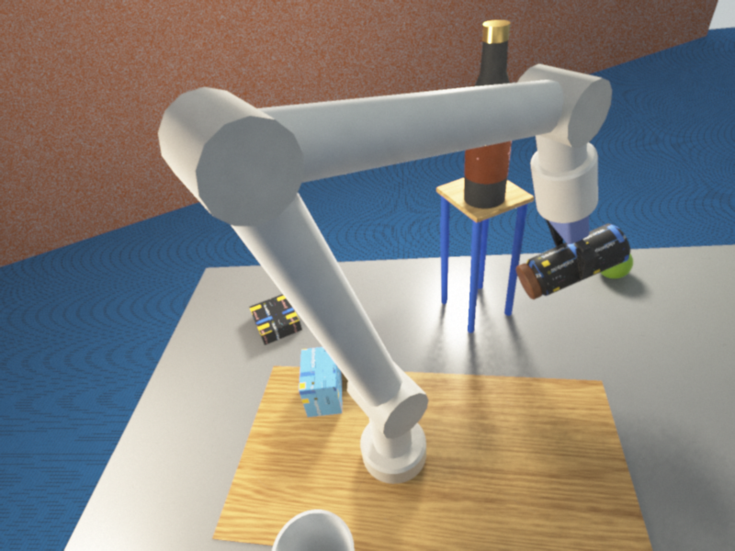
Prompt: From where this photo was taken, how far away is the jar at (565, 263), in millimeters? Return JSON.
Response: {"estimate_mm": 648}

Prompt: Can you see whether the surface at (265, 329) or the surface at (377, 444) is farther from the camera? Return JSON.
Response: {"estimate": "surface at (265, 329)"}

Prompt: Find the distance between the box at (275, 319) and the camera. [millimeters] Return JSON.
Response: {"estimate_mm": 835}

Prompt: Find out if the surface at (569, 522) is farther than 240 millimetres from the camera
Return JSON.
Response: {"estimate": true}

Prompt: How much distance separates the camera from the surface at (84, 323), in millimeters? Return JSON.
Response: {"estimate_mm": 2008}

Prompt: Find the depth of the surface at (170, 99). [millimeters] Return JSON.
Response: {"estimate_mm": 2364}

